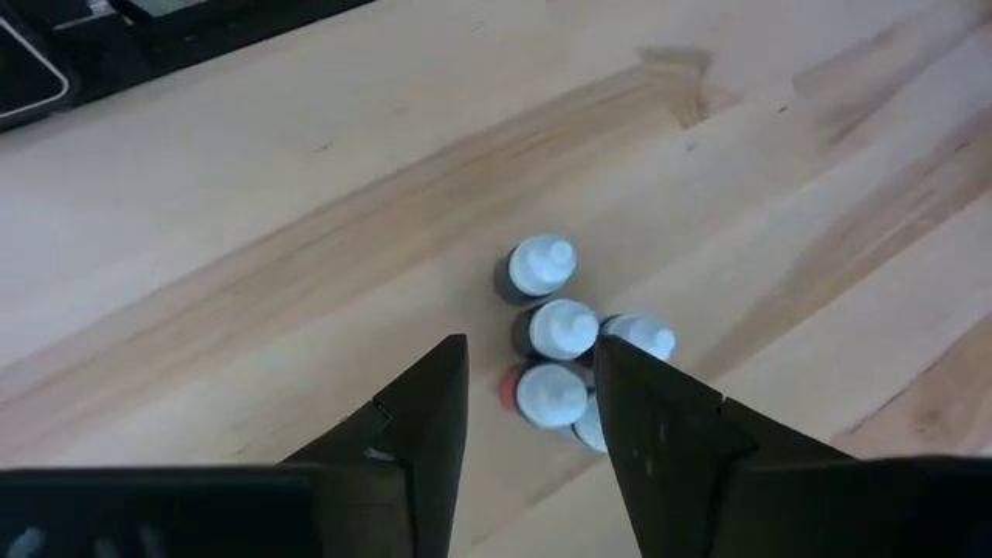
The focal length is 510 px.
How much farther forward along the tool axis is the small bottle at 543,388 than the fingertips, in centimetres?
2.3 cm.
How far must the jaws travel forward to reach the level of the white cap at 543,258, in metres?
0.036 m.
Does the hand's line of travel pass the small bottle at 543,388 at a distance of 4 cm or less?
Yes.
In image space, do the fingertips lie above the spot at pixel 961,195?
No.
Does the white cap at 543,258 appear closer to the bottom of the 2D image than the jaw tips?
No.
